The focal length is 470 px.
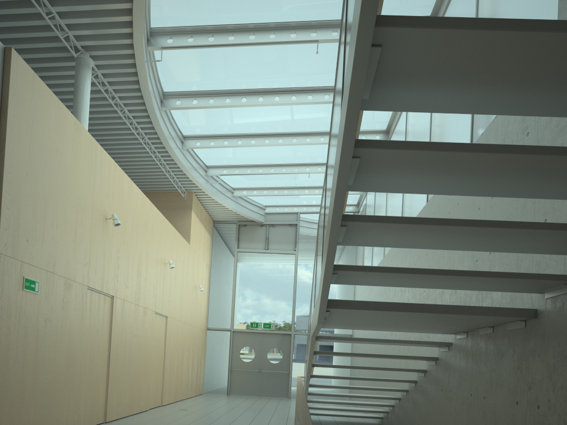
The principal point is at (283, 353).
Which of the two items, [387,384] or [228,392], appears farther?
[228,392]

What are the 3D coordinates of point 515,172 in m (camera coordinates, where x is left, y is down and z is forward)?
(-1.04, -0.81, 2.10)

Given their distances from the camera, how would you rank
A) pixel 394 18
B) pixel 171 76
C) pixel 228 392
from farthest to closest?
pixel 228 392
pixel 171 76
pixel 394 18

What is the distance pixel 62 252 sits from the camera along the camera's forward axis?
19.3 ft

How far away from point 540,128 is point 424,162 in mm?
2062

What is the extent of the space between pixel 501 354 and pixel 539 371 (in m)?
0.64

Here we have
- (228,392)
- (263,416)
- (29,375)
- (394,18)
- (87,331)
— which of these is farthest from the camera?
(228,392)

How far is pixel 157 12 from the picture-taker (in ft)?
21.3

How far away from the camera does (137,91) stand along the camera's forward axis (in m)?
7.61

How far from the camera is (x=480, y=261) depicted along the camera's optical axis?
449 cm

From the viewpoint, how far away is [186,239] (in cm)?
1244

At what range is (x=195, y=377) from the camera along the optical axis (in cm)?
1386

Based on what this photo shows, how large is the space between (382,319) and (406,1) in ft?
17.0

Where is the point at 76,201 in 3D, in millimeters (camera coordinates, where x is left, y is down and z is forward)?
(2713, -1983, 6154)

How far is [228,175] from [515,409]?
10257 millimetres

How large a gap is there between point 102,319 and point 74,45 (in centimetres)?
377

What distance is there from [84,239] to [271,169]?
7.04 m

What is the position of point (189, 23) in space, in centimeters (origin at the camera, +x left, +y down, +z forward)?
(134, -471, 672)

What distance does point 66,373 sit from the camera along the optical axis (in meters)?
6.14

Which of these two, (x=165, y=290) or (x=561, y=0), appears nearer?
(x=561, y=0)

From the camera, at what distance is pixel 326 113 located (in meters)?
9.37

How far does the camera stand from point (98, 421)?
7292mm

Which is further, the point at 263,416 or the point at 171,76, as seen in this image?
the point at 263,416
